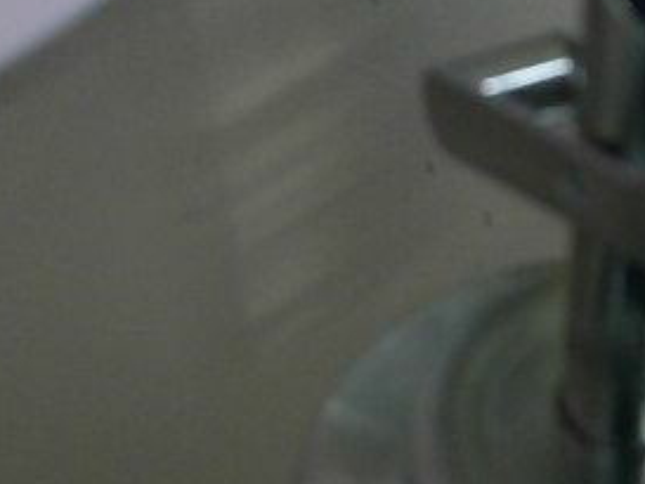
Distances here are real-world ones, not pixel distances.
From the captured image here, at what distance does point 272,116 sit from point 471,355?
3.95 inches

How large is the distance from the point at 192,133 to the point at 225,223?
2.5 cm

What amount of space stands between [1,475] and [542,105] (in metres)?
0.163

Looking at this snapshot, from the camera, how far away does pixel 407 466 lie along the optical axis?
16.0 cm

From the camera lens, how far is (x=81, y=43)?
8.56 inches

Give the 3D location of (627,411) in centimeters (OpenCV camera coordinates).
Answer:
(4.1, 2.3, 14.8)

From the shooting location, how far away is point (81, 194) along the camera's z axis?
233 millimetres

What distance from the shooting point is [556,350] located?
0.164 meters

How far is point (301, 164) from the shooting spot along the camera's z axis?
259 mm

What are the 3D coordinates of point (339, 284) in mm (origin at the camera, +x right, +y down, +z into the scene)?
(4, 11, 283)

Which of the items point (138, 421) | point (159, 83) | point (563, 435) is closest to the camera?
point (563, 435)

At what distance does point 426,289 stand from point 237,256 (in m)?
0.063

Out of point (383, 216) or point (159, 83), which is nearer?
point (159, 83)

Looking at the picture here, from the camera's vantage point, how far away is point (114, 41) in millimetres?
221

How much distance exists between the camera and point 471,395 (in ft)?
0.530

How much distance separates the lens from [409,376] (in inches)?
6.73

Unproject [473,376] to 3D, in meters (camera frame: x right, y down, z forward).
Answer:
(0.022, 0.020, 0.164)

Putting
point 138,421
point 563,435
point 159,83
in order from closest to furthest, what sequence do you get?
point 563,435 < point 159,83 < point 138,421

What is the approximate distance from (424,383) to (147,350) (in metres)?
0.108

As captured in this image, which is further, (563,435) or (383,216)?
(383,216)

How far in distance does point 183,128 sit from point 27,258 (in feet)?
0.133

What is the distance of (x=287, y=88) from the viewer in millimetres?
247
